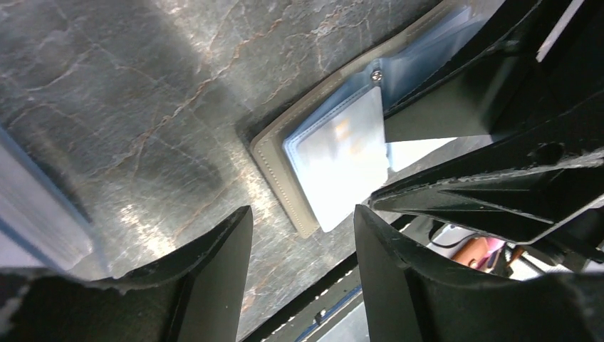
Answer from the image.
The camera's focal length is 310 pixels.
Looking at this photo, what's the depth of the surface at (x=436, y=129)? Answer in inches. ~7.2 inches
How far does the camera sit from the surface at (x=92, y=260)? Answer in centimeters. ~12.9 centimeters
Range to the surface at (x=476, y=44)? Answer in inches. ~5.8 inches
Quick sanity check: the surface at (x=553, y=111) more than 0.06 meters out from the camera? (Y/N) Y
